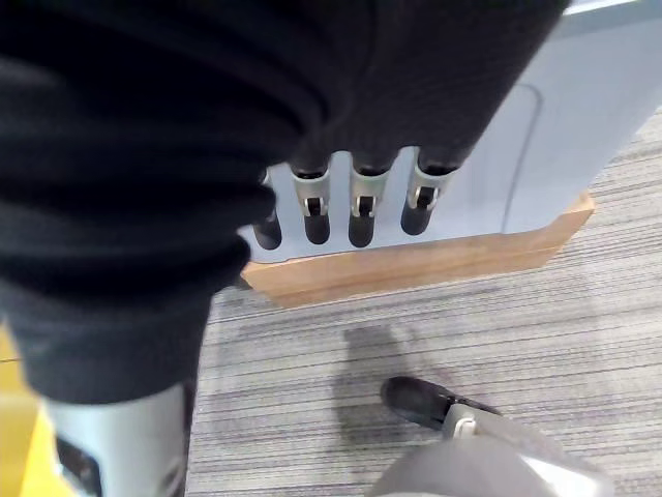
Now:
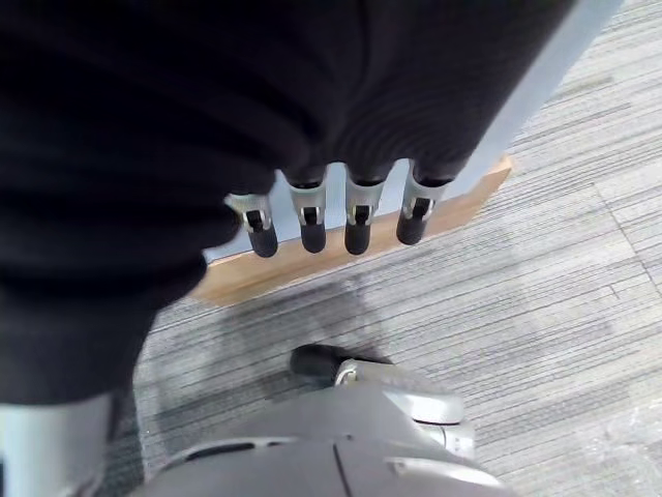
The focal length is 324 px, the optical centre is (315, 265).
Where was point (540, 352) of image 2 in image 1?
[613, 418]
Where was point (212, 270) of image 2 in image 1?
[283, 268]
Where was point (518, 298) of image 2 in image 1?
[594, 354]
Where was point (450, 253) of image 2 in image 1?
[518, 294]
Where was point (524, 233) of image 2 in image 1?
[608, 285]
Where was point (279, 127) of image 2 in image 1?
on the gripper
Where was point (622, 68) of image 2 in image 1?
out of view
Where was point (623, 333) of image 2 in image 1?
out of view
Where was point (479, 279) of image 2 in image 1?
[549, 326]
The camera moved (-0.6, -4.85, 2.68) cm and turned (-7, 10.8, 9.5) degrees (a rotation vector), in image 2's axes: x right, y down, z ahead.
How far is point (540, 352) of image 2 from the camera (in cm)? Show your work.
Match in image 1: (613, 418)
Lens distortion: small
Corrected for the turn = (613, 418) rotated by (7, -10.8, -9.5) degrees = (522, 318)
Disparity in y = 318 - 352 = -34 px
Pixels from centre = 318 - 265 = 53 px
Depth = (focal length · move down - pixels from centre · move ahead) / disparity = (324 · (-4.85) - 53 · 2.68) / (-34) = (-1571.4 - 142.04) / (-34) = -1713.44 / (-34) = 50.4 cm
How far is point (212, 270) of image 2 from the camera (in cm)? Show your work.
Match in image 1: (283, 268)
Lens distortion: small
Corrected for the turn = (283, 268) rotated by (7, -10.8, -9.5) degrees = (217, 238)
Disparity in y = 238 - 270 = -32 px
Pixels from centre = 238 - 265 = -27 px
Depth = (focal length · move down - pixels from centre · move ahead) / disparity = (324 · (-4.85) - (-27) · 2.68) / (-32) = (-1571.4 - (-72.36)) / (-32) = -1499.04 / (-32) = 46.8 cm
